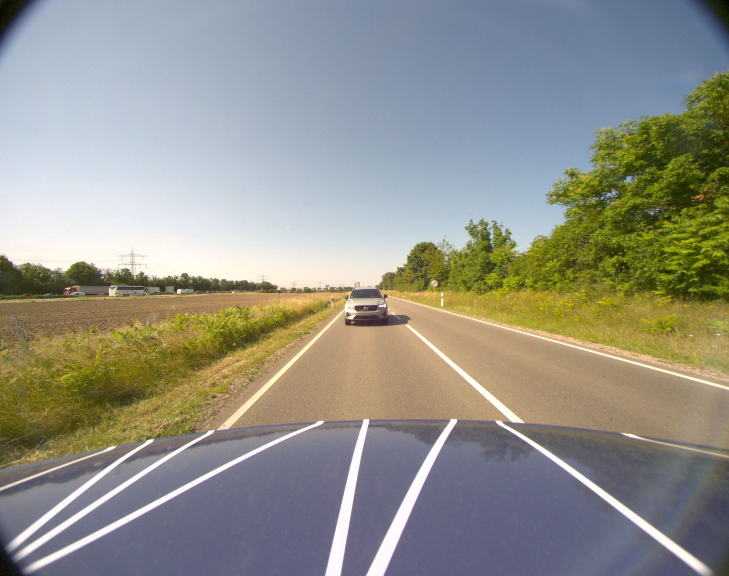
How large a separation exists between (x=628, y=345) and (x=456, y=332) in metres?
4.49

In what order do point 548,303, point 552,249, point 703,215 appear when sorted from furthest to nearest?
point 552,249, point 548,303, point 703,215

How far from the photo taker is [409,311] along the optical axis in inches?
690

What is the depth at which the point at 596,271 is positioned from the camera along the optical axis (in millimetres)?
11410

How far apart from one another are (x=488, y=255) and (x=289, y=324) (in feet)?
52.6

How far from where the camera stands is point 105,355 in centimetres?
541

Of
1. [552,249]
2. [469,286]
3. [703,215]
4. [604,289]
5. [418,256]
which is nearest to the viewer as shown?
[703,215]

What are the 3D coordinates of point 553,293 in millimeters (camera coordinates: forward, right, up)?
(14016, 10313, -324)

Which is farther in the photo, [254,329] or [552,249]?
[552,249]

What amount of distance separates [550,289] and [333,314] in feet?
42.0

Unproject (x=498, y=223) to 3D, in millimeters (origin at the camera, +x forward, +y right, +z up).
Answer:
(20878, 10851, 5147)

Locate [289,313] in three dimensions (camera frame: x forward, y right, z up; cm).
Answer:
(1353, -390, -132)

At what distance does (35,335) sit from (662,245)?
2277 centimetres

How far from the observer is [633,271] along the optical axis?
31.0 feet

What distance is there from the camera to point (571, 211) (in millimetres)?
13772

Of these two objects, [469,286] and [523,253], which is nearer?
[523,253]

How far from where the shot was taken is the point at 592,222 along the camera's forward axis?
12.7 m

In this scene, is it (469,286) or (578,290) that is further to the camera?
(469,286)

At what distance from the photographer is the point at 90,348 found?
5180 mm

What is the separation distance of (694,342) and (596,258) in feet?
20.8

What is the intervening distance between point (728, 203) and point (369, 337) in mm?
10469

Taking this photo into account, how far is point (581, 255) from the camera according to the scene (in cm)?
1213

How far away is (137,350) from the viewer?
5570mm
